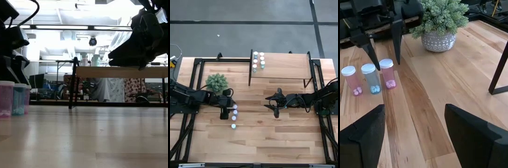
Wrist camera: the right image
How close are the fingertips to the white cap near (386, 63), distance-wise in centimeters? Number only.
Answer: 19.9
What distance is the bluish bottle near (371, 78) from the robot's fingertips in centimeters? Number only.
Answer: 20.2
